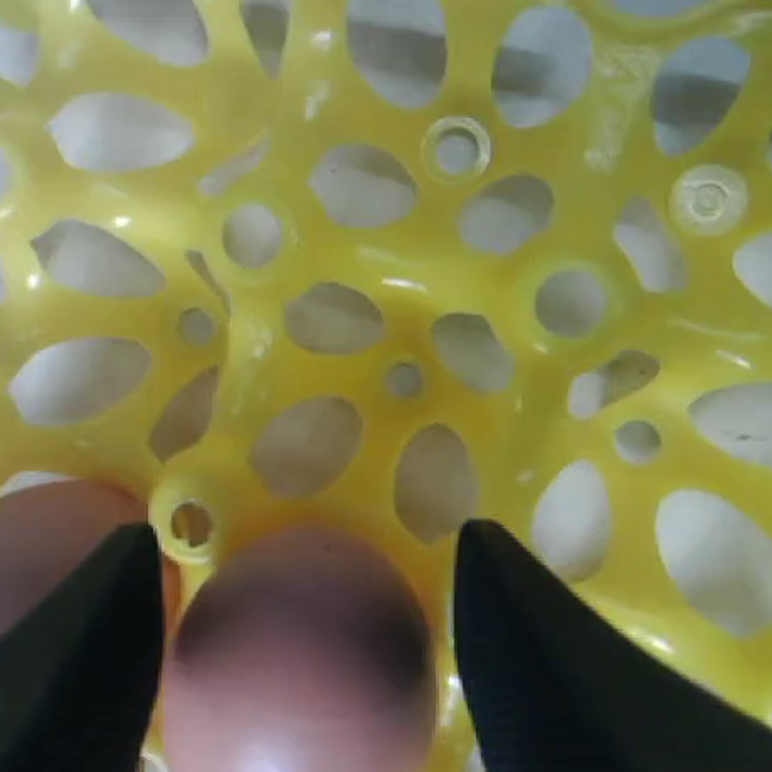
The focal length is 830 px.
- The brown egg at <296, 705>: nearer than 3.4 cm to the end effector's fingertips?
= Yes
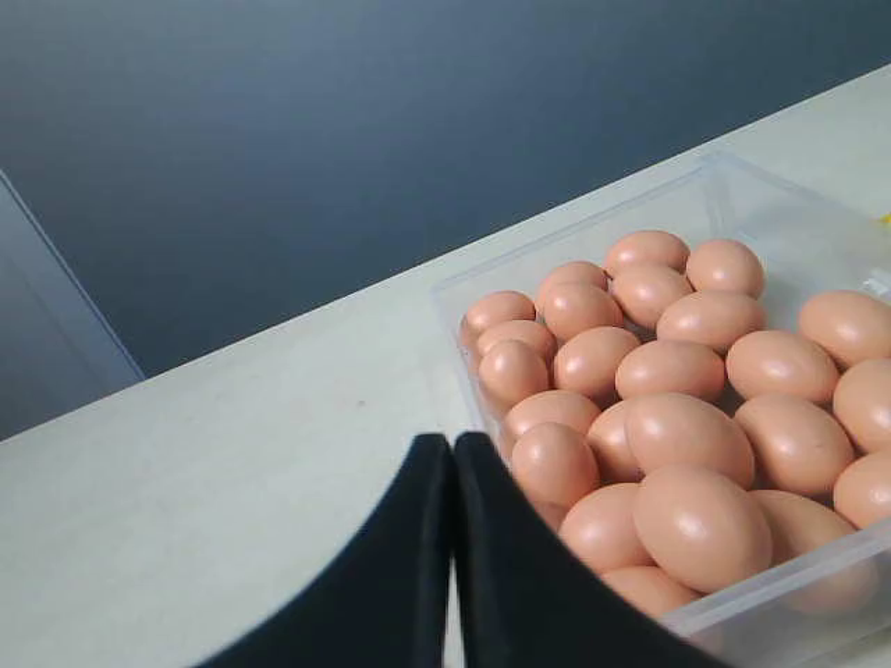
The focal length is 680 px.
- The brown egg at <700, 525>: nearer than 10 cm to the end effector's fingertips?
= No
